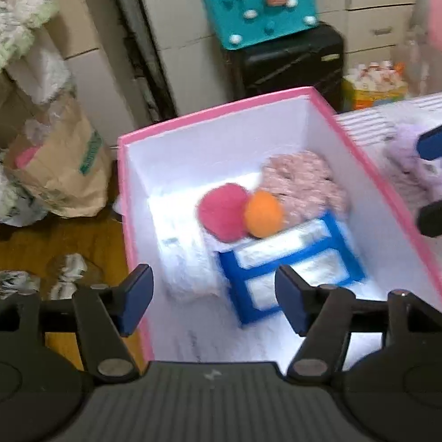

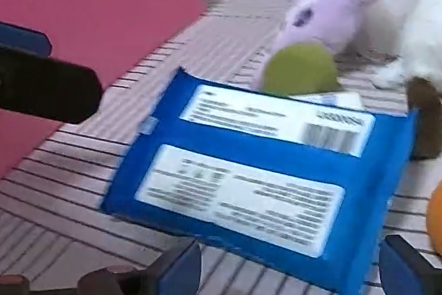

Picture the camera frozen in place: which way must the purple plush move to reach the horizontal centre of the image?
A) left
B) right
A
